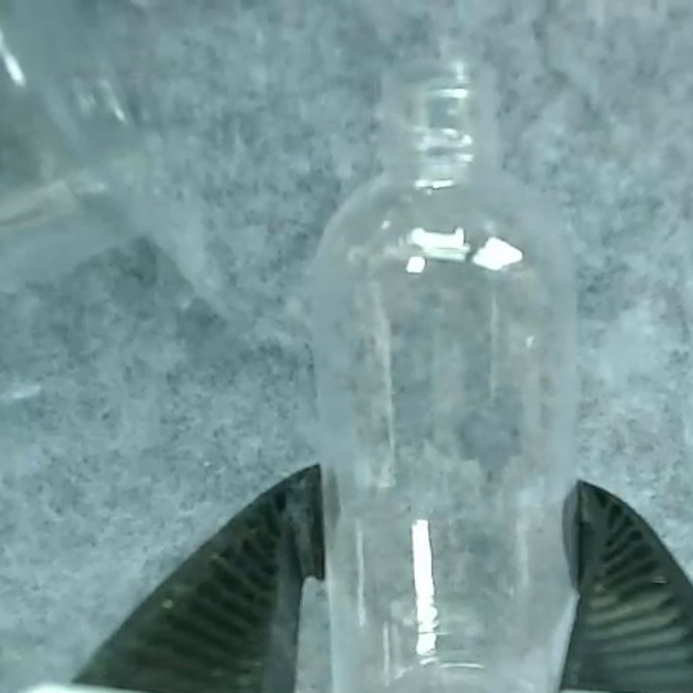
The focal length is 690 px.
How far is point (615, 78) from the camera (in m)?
0.123
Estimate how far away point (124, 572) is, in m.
0.135
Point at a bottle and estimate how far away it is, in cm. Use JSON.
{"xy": [444, 317], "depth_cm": 11.7}
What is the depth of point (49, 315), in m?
0.126
